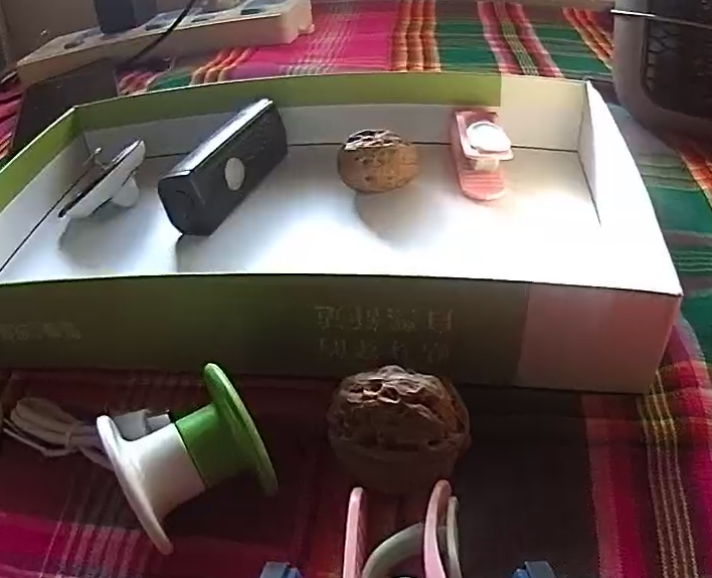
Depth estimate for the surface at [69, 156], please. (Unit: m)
The camera is 0.276m from the surface at [69, 156].
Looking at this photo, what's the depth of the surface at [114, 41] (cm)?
45.0cm or so.
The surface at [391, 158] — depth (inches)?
I'd estimate 8.7in.
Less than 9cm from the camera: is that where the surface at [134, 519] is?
No.
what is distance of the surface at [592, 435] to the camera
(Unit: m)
I'd estimate 0.143m.
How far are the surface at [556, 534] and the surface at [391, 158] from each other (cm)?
That's roughly 14.4cm.
